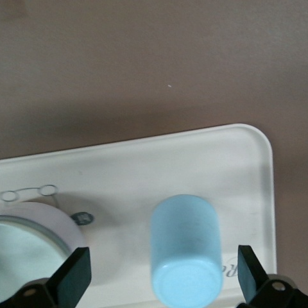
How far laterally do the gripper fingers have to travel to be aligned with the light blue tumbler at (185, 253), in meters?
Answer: About 0.014 m to the right, I think.
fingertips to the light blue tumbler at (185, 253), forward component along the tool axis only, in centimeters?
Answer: Still 2.1 cm.
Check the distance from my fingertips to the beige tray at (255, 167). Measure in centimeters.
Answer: My estimate: 13.1 cm.
